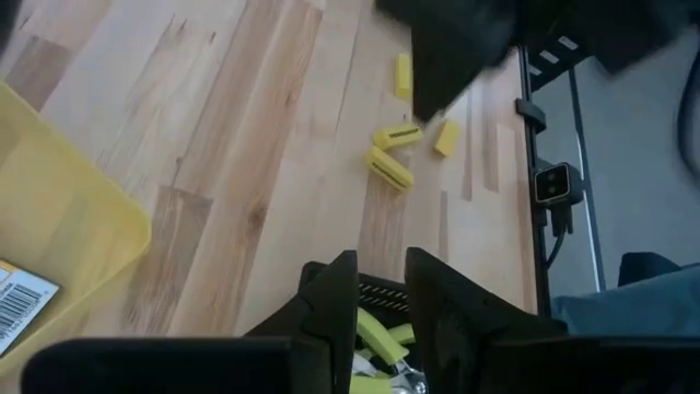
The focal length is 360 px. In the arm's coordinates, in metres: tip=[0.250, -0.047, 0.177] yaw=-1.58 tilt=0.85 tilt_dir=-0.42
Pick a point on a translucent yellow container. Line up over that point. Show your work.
Translucent yellow container: at (73, 223)
Where the gripper would land: (261, 318)
Offset right in the image ~ -0.135 m
Offset up in the image ~ 0.056 m
Image right, in the arm's axes = (cos(yaw), sin(yaw)) = (cos(-1.58), sin(-1.58)) = (-0.009, -1.000)
Image up, in the arm's axes = (-sin(yaw), cos(yaw)) = (1.000, -0.009)
Move = offset right * image right + offset up * image up = -0.135 * (-0.009, -1.000) + 0.056 * (1.000, -0.009) = (0.057, 0.134) m
Goal = tip + move = (0.250, -0.047) + (0.057, 0.134) = (0.307, 0.087) m
Distance to move = sqrt(0.057**2 + 0.134**2) = 0.146 m
Lined up to begin with (within 0.02 m)? 0.146 >= 0.02, so no
